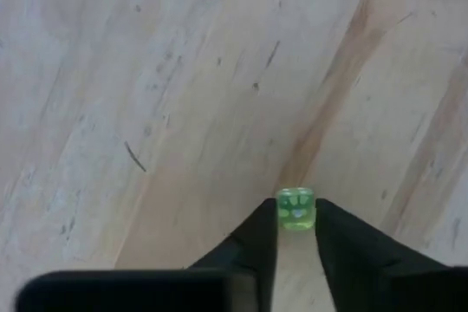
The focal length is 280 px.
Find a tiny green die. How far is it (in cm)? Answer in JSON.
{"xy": [295, 206], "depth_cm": 10.7}
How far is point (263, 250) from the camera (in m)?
0.066
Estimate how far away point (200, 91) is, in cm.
10.7
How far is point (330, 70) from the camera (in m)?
0.109
